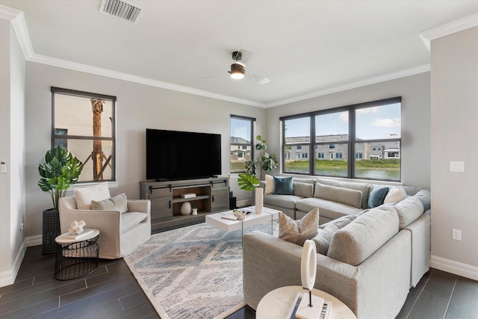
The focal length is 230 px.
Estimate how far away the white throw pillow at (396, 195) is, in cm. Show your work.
Opposite edges: (385, 196), (407, 196)
Physical span: about 32.0 cm
Span in pixels = 407 - 385 = 22 px
Distance = focal length * physical span / span in pixels = 230 * 32.0 / 22 = 334.5 cm
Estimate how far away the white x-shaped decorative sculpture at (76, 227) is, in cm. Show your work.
Opposite edges: (68, 229), (83, 229)
Physical span: about 18.3 cm
Span in pixels = 83 - 68 = 15 px
Distance = focal length * physical span / span in pixels = 230 * 18.3 / 15 = 280.6 cm
